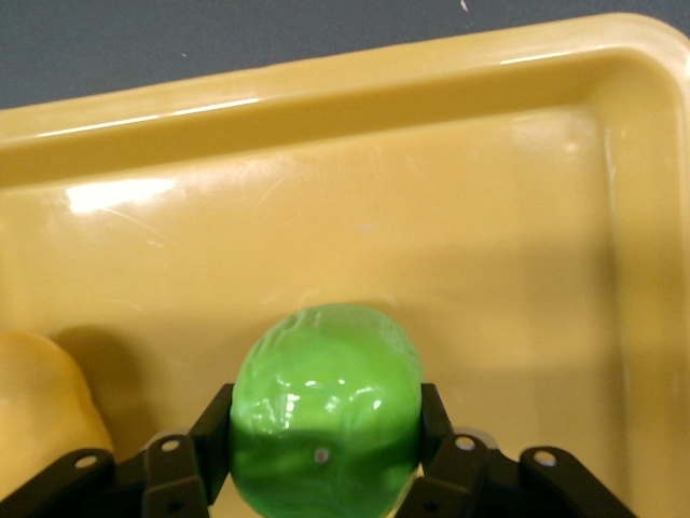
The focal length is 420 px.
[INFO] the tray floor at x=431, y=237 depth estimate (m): 0.178
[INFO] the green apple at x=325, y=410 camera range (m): 0.111
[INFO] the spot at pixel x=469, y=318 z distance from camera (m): 0.181
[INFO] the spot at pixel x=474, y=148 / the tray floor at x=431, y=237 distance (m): 0.041
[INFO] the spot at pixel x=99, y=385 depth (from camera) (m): 0.191
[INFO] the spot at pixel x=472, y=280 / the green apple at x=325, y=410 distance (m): 0.096
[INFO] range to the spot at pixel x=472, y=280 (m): 0.179
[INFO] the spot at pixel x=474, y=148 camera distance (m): 0.174
